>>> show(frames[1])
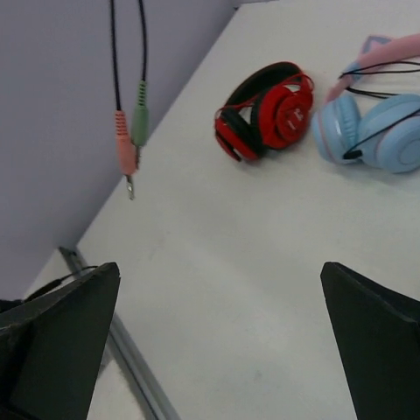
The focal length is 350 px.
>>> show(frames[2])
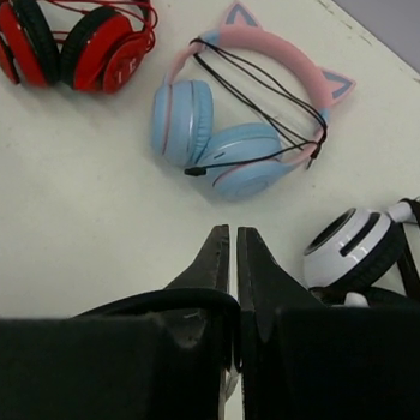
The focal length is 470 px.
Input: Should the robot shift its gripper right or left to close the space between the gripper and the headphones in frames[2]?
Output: left
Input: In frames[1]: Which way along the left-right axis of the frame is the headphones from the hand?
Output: right
